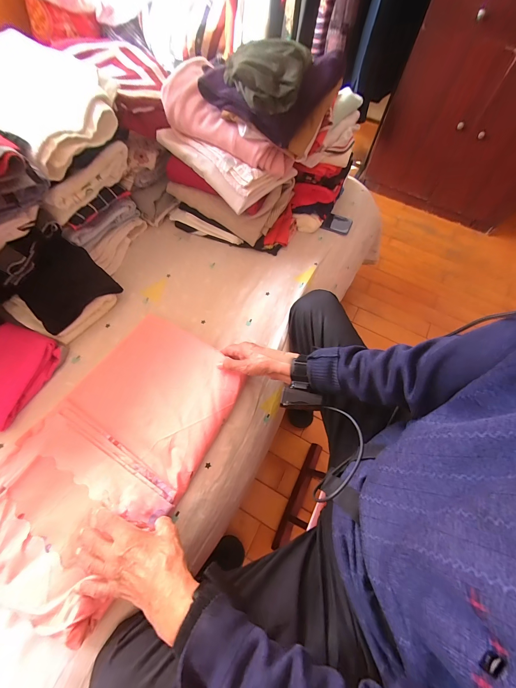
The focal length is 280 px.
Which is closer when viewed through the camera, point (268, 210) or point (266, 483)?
point (268, 210)

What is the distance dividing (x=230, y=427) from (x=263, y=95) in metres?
0.663

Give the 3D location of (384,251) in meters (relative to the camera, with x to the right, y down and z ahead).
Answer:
(0.644, -0.471, 1.414)

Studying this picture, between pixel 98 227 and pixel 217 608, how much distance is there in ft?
2.519

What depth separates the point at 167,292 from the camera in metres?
0.681

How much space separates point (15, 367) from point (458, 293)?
1668mm

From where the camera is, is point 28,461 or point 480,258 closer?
point 28,461

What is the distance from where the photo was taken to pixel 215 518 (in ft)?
1.627

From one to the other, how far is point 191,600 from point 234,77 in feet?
2.793

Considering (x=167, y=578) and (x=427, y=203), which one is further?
(x=427, y=203)

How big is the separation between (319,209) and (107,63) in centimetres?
64.4

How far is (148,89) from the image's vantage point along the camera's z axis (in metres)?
0.664

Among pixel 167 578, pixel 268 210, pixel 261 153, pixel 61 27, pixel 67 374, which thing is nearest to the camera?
pixel 167 578

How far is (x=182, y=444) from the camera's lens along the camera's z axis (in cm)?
49.5

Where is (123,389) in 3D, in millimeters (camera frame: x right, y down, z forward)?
(-265, 89, 547)

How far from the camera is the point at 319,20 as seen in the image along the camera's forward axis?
51.98 inches

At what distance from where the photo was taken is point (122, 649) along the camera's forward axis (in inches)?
12.97

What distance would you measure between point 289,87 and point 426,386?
61.6 cm

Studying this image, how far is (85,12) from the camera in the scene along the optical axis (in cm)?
158.8

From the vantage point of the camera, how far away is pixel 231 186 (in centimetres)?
66.2

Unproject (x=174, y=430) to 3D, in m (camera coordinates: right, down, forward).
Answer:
(-0.151, 0.157, 0.504)

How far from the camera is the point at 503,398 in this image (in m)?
0.252

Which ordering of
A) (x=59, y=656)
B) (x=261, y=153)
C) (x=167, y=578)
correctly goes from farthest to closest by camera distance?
(x=261, y=153) → (x=59, y=656) → (x=167, y=578)
